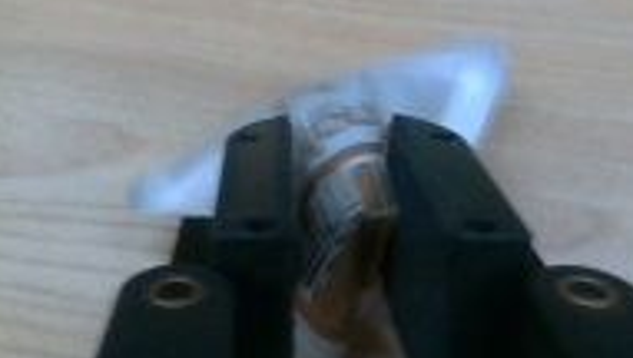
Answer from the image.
(1) The spot at pixel (57, 183) from the spot at pixel (44, 323), distance, in centimetres?
Solution: 2.6
(2) How far from the camera would you say the spot at pixel (177, 220) is, in centimetres?
Solution: 11.5
(3) At which pixel can you see the sachet, and how far away, in centimetres?
Solution: (346, 150), 9.9 cm
